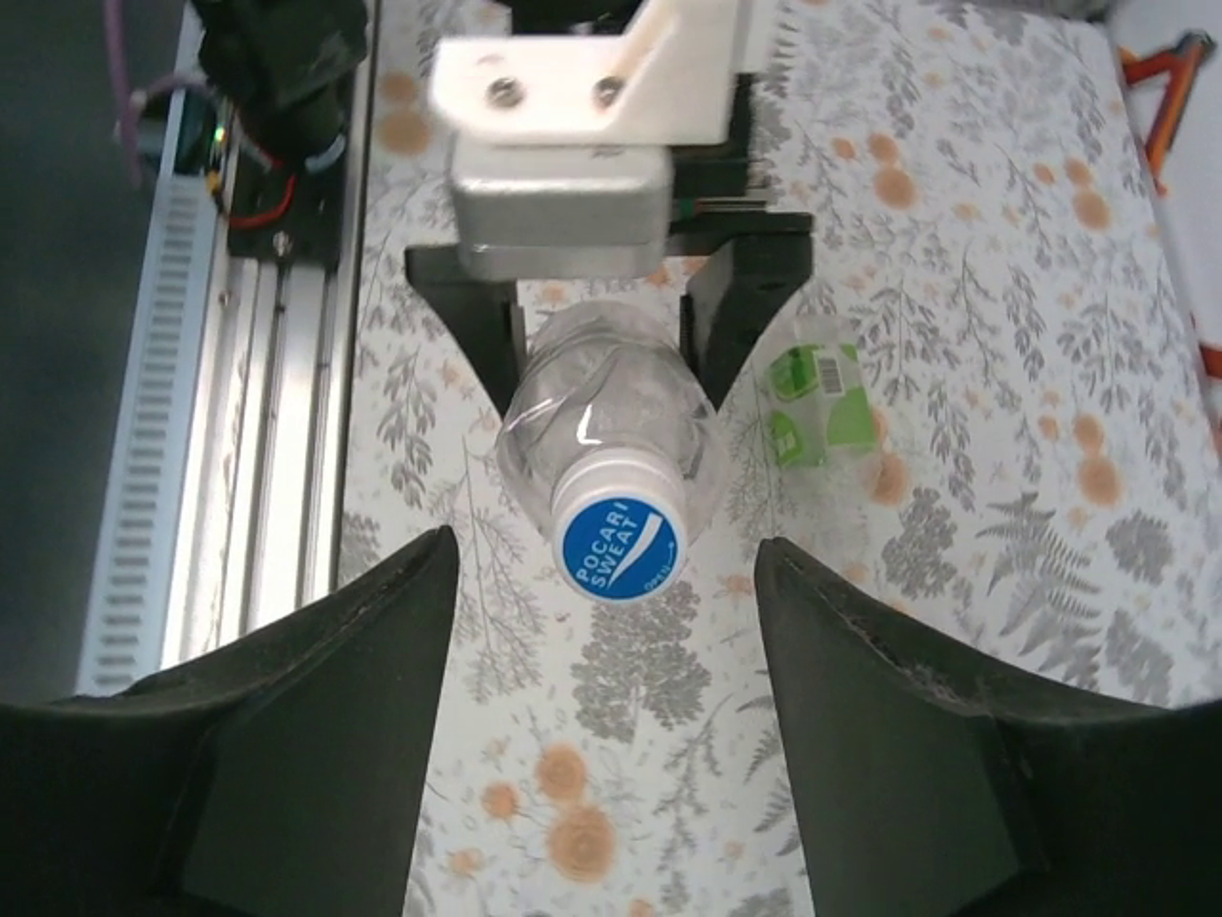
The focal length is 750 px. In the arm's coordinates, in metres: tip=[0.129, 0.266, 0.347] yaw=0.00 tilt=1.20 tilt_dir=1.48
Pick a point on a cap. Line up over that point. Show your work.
Cap: at (617, 501)
Where the gripper would land: (595, 561)
Error right in the image ≈ 0.004 m
Error up in the image ≈ 0.011 m
Image right, in the arm's axes = (cos(yaw), sin(yaw)) = (cos(0.00), sin(0.00)) = (1.000, 0.000)
Image up, in the arm's axes = (-sin(yaw), cos(yaw)) = (0.000, 1.000)
Move = error right × image right + error up × image up = 0.004 × (1.000, 0.000) + 0.011 × (0.000, 1.000) = (0.004, 0.011) m
New position = tip + move = (0.129, 0.266) + (0.004, 0.011) = (0.133, 0.277) m
Distance to move = √(0.004² + 0.011²) = 0.012 m
Lined up before moving (within 0.02 m)? 0.012 < 0.02, so yes
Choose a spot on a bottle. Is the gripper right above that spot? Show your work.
Bottle: at (613, 457)
Where the gripper would land: (595, 561)
Error right in the image ≈ 0.004 m
Error up in the image ≈ 0.023 m
Image right, in the arm's axes = (cos(yaw), sin(yaw)) = (cos(0.00), sin(0.00)) = (1.000, 0.000)
Image up, in the arm's axes = (-sin(yaw), cos(yaw)) = (0.000, 1.000)
Move = error right × image right + error up × image up = 0.004 × (1.000, 0.000) + 0.023 × (0.000, 1.000) = (0.004, 0.023) m
New position = tip + move = (0.129, 0.266) + (0.004, 0.023) = (0.133, 0.289) m
Distance to move = √(0.004² + 0.023²) = 0.023 m
Lined up (within 0.02 m)? 0.023 ≥ 0.02, so no
